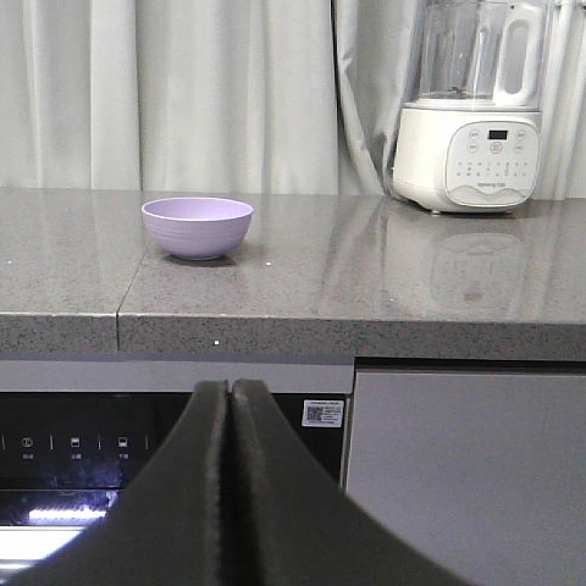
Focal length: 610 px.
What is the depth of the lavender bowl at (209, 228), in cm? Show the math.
Actual span ≈ 11.8 cm
Edge pixels: (147, 228), (248, 228)
Span in pixels = 248 - 147 = 101 px
Distance = focal length * actual span / span in pixels = 610 * 11.8 / 101 = 71.3 cm
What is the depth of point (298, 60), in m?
1.117
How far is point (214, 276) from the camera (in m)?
0.671
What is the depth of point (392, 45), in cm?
113.4
